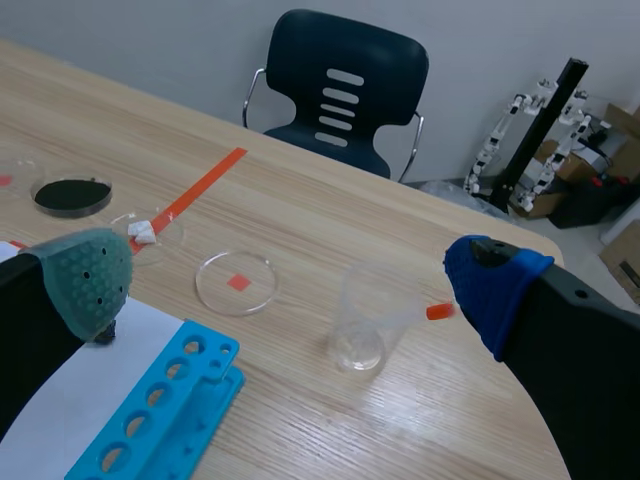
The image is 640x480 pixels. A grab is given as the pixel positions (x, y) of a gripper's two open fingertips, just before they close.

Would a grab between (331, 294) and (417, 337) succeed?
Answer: Yes

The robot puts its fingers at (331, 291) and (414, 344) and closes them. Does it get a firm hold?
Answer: Yes

